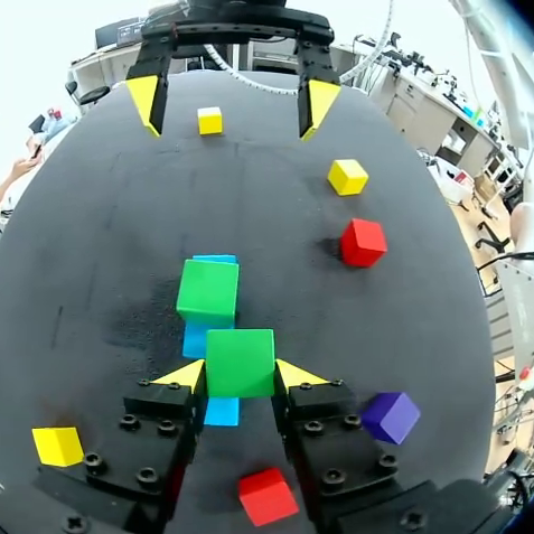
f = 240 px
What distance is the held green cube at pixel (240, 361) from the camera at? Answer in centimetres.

~10.0 cm

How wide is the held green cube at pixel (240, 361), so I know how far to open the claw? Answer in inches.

~1.3 in

